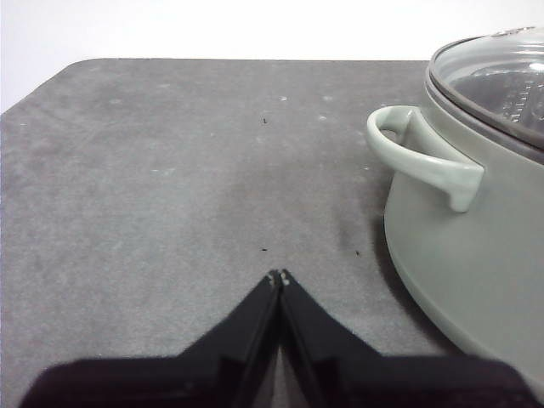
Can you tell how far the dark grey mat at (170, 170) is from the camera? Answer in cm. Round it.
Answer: 40 centimetres
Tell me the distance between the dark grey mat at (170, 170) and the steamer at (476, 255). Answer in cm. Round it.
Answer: 30 centimetres
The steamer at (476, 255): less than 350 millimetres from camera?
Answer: yes
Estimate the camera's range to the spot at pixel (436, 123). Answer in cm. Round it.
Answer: 20 centimetres
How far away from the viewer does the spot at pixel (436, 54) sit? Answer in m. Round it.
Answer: 0.25 metres
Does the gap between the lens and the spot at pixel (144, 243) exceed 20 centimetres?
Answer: yes
